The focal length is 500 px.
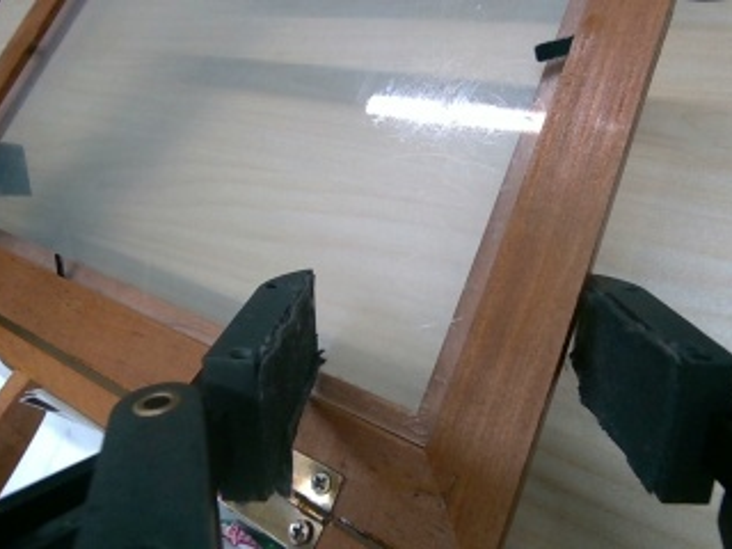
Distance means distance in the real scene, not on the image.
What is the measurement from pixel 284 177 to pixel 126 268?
8.1 centimetres

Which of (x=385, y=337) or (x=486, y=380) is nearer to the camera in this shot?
(x=486, y=380)

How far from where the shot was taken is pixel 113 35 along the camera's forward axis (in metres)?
0.349

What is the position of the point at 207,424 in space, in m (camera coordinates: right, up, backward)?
(-0.021, -0.020, -0.069)

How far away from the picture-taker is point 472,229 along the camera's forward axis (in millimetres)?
173

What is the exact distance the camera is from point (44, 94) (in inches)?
13.39

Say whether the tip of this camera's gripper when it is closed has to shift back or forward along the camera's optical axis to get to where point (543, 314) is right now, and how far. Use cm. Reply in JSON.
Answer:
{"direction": "back", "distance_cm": 3.2}

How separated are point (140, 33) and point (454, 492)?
1.189 ft

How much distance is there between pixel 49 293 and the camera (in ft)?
0.509

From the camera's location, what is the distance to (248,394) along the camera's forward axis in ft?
0.226

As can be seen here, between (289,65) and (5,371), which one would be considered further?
(289,65)

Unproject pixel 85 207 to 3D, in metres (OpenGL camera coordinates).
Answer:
(-0.141, 0.034, -0.262)

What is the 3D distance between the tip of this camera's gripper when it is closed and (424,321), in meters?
0.053

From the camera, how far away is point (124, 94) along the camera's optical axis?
30.4cm

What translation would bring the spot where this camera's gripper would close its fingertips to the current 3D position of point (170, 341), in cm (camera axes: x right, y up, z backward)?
(-6.2, -0.9, -0.6)

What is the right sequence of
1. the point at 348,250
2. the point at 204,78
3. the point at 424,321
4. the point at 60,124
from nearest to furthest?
the point at 424,321
the point at 348,250
the point at 204,78
the point at 60,124

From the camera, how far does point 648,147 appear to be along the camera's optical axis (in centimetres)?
16.4

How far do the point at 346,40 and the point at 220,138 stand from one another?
81mm

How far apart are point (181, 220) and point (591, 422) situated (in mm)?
186

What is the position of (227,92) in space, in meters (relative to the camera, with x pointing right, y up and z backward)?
(-0.072, 0.096, -0.268)

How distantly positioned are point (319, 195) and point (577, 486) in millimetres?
141

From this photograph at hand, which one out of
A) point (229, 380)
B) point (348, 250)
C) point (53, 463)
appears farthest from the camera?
point (348, 250)

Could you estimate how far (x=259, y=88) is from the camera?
26.0 cm

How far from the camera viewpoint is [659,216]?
0.497 feet

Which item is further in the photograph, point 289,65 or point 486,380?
point 289,65

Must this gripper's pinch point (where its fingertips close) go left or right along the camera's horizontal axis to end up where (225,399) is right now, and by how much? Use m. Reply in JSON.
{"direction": "left", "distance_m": 0.037}

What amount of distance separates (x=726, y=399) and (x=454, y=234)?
119mm
